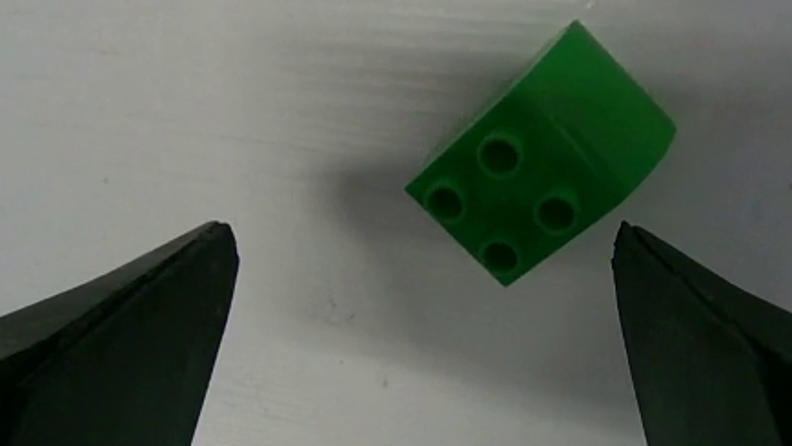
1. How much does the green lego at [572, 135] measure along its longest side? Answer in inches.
Roughly 1.9 in
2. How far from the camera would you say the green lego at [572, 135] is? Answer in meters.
Roughly 0.141 m
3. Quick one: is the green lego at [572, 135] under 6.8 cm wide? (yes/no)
Yes
